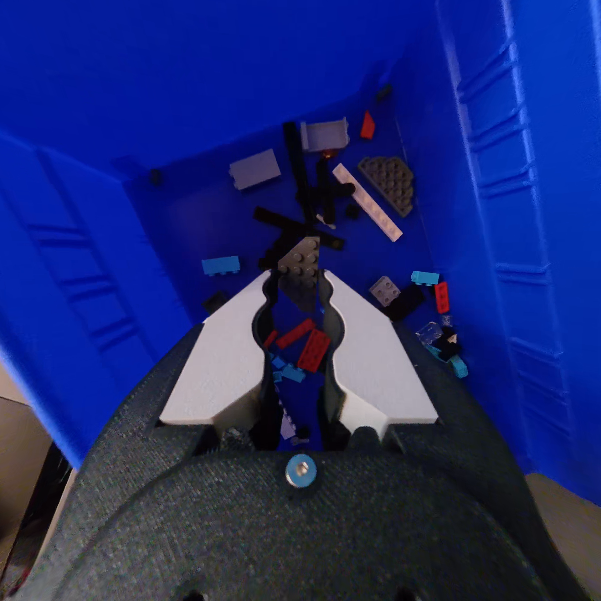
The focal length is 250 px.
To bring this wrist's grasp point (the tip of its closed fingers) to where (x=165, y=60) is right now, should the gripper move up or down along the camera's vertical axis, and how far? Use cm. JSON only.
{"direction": "up", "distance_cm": 7.4}

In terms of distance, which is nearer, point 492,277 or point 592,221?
point 592,221

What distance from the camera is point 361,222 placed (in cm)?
17.8

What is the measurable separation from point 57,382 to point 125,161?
0.12 meters

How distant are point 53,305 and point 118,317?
1.10 inches

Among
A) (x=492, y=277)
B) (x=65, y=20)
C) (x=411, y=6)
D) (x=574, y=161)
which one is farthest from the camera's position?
(x=492, y=277)

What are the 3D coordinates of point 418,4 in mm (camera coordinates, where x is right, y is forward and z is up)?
(53, 114, 134)

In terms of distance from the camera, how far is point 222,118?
137 mm

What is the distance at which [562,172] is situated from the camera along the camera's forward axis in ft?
0.32

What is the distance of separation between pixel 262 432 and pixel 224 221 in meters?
0.15

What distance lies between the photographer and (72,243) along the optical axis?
0.11 m

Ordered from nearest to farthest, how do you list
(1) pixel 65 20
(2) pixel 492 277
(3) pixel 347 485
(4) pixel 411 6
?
1. (3) pixel 347 485
2. (1) pixel 65 20
3. (4) pixel 411 6
4. (2) pixel 492 277

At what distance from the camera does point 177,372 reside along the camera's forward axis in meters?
0.08

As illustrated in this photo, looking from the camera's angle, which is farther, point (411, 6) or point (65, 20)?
point (411, 6)

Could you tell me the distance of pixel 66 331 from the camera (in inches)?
3.82

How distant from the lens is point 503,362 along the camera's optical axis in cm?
16.4

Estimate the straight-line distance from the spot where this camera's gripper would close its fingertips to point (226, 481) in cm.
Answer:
11.6

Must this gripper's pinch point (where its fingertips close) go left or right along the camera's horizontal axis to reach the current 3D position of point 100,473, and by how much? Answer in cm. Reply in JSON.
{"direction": "left", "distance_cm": 4.3}

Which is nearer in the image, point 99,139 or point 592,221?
point 592,221

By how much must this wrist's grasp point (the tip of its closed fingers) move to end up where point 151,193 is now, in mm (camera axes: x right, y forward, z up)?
(-96, 10, 53)

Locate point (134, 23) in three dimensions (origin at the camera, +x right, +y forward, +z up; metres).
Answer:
(-0.052, 0.079, 0.087)

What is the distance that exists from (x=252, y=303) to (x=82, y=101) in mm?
103

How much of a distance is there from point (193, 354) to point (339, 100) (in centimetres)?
17.5

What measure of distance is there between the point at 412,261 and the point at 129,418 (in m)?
0.18

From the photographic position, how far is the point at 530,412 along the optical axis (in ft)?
0.52

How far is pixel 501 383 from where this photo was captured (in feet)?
0.56

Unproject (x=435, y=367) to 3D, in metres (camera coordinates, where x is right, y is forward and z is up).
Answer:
(0.041, 0.077, -0.020)
